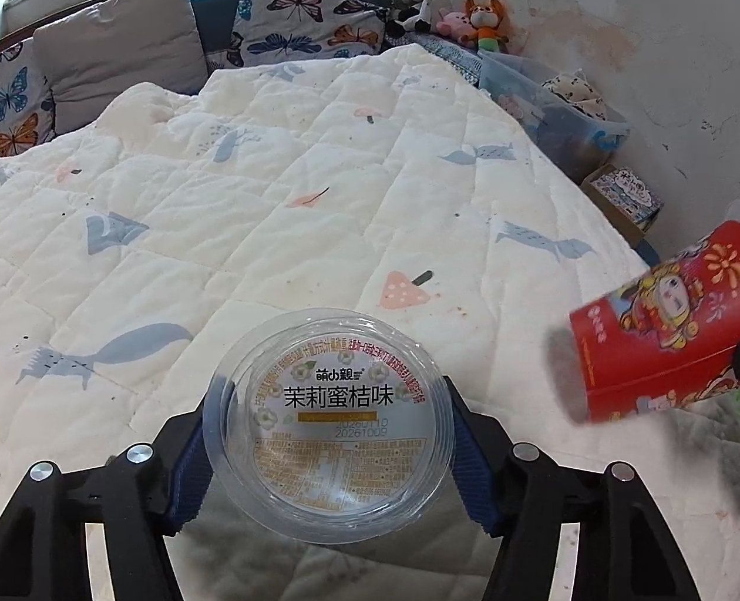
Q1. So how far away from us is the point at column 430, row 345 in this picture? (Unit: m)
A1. Looks like 0.172 m.

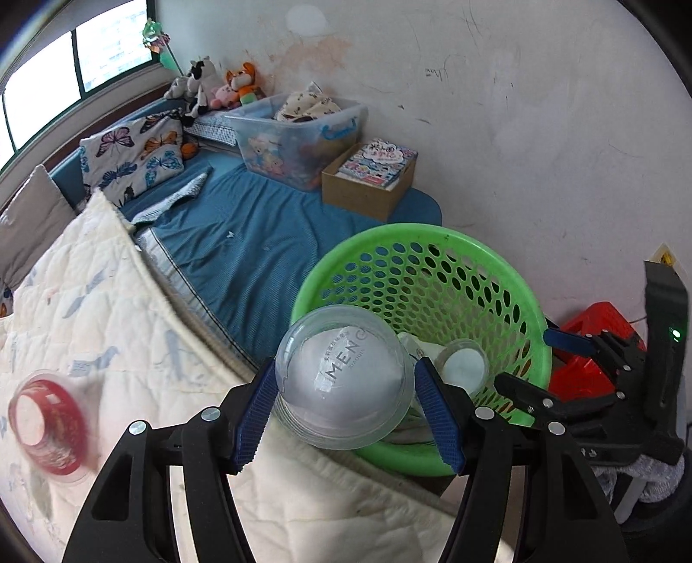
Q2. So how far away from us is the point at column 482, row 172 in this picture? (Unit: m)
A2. Looks like 0.668 m.

